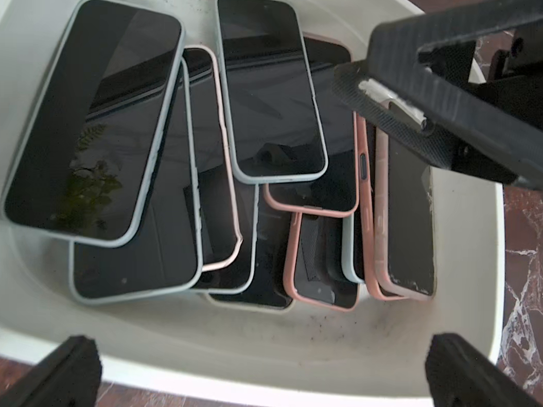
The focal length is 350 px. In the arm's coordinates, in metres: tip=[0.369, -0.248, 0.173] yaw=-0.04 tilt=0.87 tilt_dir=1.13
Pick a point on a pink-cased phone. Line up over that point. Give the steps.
Pink-cased phone: pixel (276, 204)
Spot straight below the gripper: (162, 307)
Offset right in the picture ~ 0.069 m
Offset up in the picture ~ 0.064 m
Picture right, in the arm's axes = (cos(yaw), sin(yaw)) = (cos(-0.04), sin(-0.04)) = (0.999, -0.040)
Picture up, in the arm's axes = (-sin(yaw), cos(yaw)) = (0.040, 0.999)
Move = offset right * picture right + offset up * picture up = 0.069 * (0.999, -0.040) + 0.064 * (0.040, 0.999) = (0.071, 0.061) m
Goal = tip + move = (0.369, -0.248) + (0.071, 0.061) = (0.440, -0.187) m
Distance to move = sqrt(0.071**2 + 0.061**2) = 0.094 m
Lined up already (within 0.02 m)? 0.094 >= 0.02, so no
